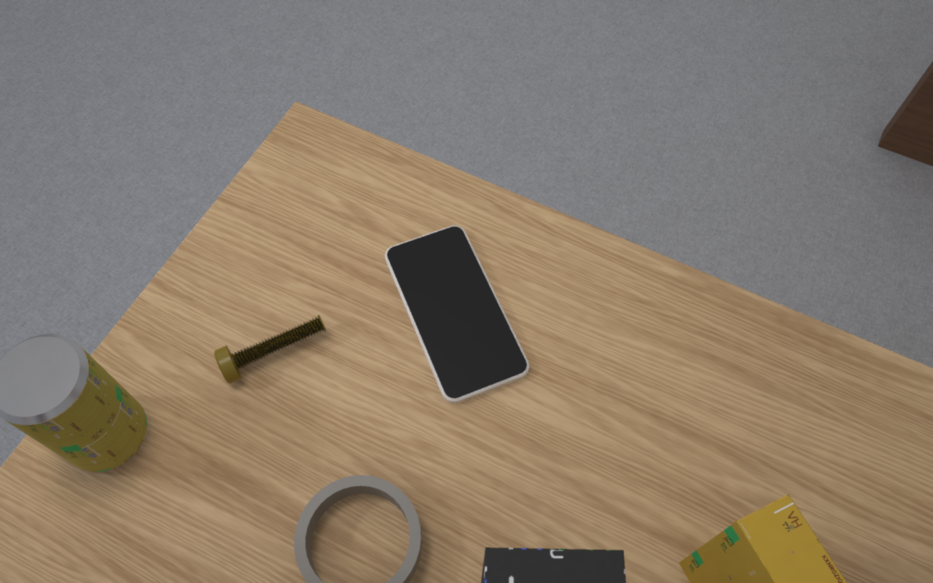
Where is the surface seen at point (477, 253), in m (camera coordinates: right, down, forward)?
(0.010, -0.034, 0.720)

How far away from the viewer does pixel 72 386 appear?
1.732 ft

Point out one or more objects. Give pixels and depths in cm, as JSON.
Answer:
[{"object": "can", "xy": [70, 403], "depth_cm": 52.6}, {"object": "phone", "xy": [455, 314], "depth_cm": 68.1}]

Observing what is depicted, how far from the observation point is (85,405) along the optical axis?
0.540 metres

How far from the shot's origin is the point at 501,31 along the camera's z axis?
2.133 metres

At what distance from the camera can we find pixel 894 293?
69.16 inches

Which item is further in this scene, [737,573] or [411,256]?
[411,256]

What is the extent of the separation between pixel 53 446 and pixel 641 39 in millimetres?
1903

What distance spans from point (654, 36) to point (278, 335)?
176.3 cm

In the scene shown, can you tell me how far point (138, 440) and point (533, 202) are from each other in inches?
15.69

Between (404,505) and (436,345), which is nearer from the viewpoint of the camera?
(404,505)

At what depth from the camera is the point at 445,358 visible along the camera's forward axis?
2.171 feet

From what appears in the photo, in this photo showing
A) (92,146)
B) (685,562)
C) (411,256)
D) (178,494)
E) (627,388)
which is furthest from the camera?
(92,146)

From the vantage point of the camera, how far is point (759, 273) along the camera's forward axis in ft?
5.838

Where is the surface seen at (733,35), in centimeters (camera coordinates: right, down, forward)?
(71.8, -68.8, 212.8)

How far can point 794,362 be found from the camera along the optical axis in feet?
2.198

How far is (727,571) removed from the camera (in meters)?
0.510

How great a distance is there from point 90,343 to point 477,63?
1.161 meters
